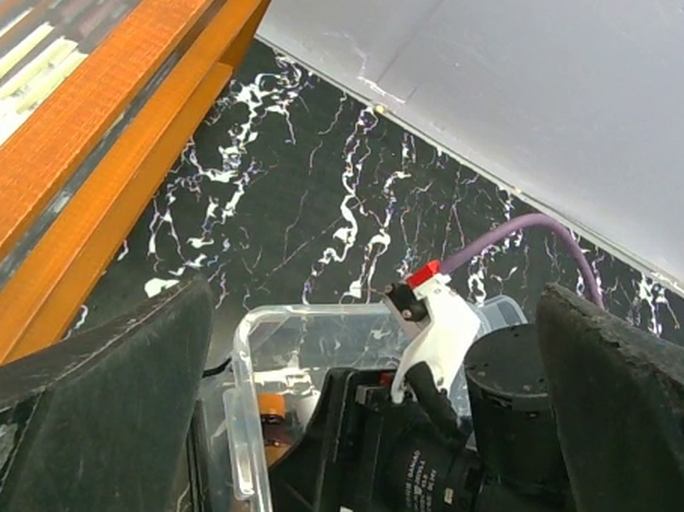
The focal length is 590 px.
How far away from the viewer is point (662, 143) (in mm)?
706

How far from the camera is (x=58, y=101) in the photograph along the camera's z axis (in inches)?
7.93

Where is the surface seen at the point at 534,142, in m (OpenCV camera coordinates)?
(0.251, -0.149, 0.751)

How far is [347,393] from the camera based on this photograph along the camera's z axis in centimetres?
32.2

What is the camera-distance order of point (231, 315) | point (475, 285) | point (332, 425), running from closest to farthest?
point (332, 425)
point (231, 315)
point (475, 285)

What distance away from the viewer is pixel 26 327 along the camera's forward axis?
11.49 inches

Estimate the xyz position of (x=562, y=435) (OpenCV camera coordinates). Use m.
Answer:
(0.048, 0.039, 0.126)

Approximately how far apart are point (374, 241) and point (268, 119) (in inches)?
6.87

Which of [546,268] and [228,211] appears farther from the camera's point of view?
[546,268]

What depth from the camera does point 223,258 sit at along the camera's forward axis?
0.539 meters

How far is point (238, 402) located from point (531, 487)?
0.178m

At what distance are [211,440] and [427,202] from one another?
367mm

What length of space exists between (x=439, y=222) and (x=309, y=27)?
0.918 ft

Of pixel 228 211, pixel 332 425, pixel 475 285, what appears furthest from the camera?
pixel 475 285

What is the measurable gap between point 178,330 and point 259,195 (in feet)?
1.539

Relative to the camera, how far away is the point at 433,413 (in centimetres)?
30.7

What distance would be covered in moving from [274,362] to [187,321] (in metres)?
0.390

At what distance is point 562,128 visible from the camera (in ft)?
2.377

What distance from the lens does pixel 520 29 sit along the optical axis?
2.091 ft

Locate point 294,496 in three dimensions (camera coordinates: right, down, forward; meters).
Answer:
(-0.026, 0.134, 0.338)

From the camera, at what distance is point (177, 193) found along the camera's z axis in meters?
0.547

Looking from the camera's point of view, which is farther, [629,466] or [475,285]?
[475,285]

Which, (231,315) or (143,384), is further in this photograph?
(231,315)
